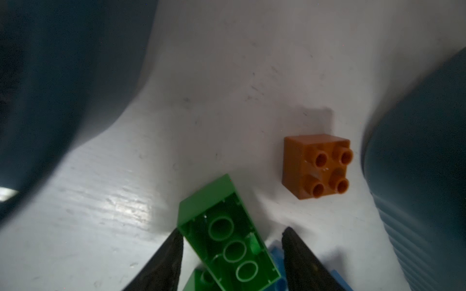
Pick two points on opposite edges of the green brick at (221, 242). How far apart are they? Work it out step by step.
True span ≈ 3.3 cm
Edges: (198, 255), (254, 226)
Span in the image = √((254 − 198)² + (255 − 226)²) = 63 px
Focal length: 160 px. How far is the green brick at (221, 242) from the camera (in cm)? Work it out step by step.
Distance from the camera = focal length × true span ÷ span in the image = 160 × 3.3 ÷ 63 = 8.4 cm
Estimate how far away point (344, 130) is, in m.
0.11
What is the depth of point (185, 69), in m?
0.08
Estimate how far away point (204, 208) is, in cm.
7.9
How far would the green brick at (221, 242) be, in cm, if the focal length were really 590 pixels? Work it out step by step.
Distance from the camera = focal length × true span ÷ span in the image = 590 × 3.3 ÷ 63 = 30.9 cm
